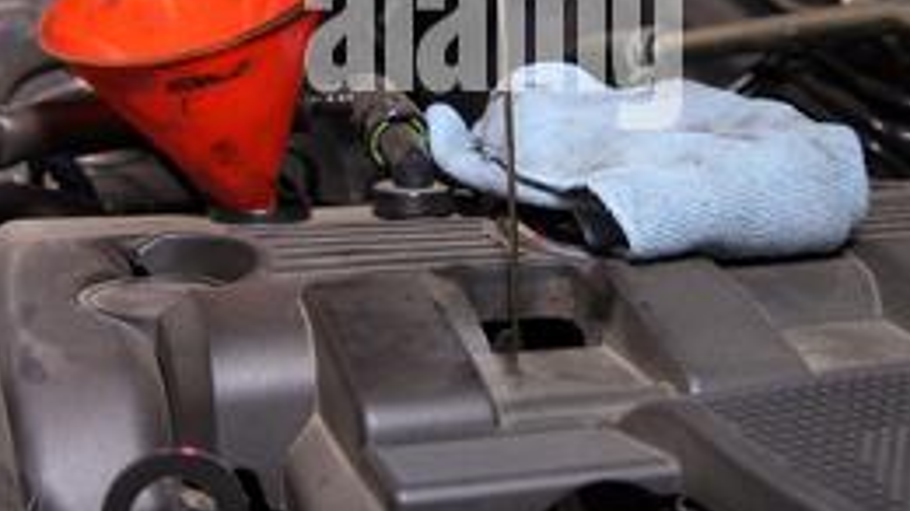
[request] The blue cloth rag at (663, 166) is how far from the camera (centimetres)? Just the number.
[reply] 88
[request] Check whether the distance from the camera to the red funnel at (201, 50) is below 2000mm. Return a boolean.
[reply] true
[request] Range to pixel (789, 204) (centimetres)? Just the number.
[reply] 87
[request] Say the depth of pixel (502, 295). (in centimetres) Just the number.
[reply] 86
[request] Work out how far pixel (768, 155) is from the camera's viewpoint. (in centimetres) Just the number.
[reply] 88
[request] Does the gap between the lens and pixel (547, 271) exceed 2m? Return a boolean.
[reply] false
